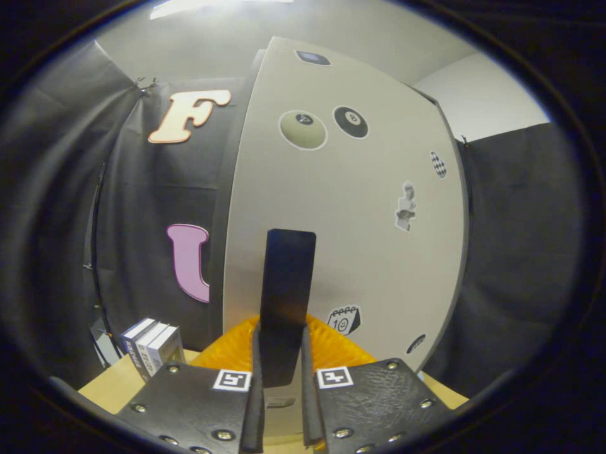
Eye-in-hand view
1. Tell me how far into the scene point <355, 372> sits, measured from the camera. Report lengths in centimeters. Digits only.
6.5
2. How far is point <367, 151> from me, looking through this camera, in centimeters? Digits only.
19.9
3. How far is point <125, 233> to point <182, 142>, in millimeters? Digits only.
418
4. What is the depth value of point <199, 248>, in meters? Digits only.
0.551
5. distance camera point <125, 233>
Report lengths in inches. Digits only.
20.3
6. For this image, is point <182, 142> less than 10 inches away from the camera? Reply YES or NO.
NO
